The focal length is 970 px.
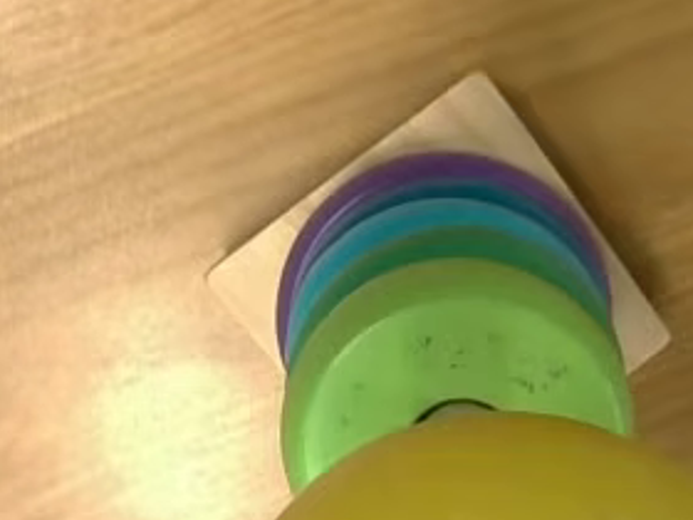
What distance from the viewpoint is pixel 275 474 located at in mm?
267

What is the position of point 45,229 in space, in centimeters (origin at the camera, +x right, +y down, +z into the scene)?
(-7.5, -0.7, 26.0)

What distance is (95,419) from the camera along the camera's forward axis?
26.7 centimetres

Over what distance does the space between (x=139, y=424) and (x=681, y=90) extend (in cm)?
16.8

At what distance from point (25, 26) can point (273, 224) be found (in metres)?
0.08

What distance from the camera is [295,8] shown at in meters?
0.25

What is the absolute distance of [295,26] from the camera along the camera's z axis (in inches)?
9.77

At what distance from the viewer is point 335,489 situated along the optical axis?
83mm

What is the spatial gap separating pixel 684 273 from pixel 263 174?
4.50 inches

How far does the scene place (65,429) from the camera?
26.8cm

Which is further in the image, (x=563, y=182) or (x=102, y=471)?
(x=102, y=471)

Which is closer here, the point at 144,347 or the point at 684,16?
the point at 684,16

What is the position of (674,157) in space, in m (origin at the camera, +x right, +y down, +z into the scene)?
(0.086, -0.027, 0.248)

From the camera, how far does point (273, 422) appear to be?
0.869 feet

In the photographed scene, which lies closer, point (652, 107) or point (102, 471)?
point (652, 107)

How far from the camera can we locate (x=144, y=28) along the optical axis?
9.85 inches

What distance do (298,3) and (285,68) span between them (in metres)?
0.02

